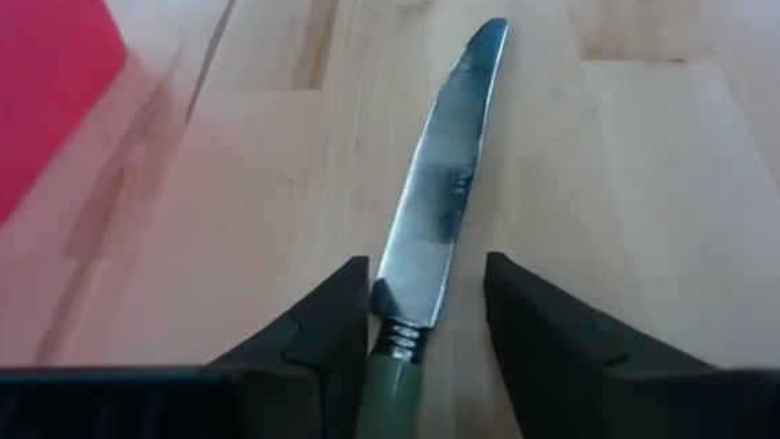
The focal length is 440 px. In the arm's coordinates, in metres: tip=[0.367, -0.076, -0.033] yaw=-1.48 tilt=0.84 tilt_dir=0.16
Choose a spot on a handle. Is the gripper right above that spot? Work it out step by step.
Handle: pixel (392, 378)
Where the gripper would land: (429, 275)
Gap right in the image ≈ -0.009 m
Gap up in the image ≈ -0.024 m
Image right, in the arm's axes = (cos(yaw), sin(yaw)) = (cos(-1.48), sin(-1.48)) = (0.091, -0.996)
Image up, in the arm's axes = (-sin(yaw), cos(yaw)) = (0.996, 0.091)
Move = gap right * image right + gap up * image up = -0.009 * (0.091, -0.996) + (-0.024) * (0.996, 0.091) = (-0.025, 0.007) m
New position = tip + move = (0.367, -0.076) + (-0.025, 0.007) = (0.342, -0.069) m
Length of the move = sqrt((-0.025)^2 + 0.007^2) = 0.026 m
Lined up (within 0.02 m)? 0.026 >= 0.02, so no
